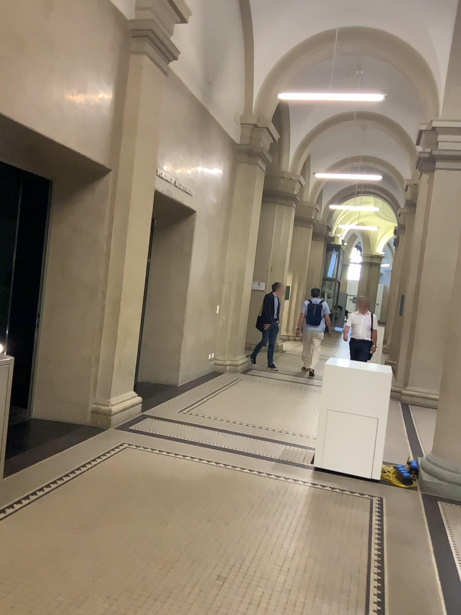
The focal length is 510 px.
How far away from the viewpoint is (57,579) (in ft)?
8.61

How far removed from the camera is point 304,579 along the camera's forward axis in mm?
2879

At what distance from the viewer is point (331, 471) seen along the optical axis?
4.64 m

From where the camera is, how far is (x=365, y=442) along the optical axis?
184 inches

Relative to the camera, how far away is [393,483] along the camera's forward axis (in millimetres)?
4539

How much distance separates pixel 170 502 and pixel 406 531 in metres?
1.68

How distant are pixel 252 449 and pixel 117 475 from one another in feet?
4.71

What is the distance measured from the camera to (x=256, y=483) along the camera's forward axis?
4242 mm

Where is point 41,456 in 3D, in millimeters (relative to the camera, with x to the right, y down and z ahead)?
(-1562, 1287, 4223)

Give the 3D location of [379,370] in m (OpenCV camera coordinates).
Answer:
(1.37, 0.63, 4.68)

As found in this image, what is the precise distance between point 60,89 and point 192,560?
150 inches

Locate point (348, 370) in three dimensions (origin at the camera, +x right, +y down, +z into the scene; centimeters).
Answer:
(110, 64, 473)

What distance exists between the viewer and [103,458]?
4.35 meters

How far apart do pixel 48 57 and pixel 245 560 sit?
4018 millimetres

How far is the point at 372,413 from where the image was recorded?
4633 millimetres

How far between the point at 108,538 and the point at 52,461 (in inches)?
50.6

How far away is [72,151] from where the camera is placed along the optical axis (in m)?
4.66
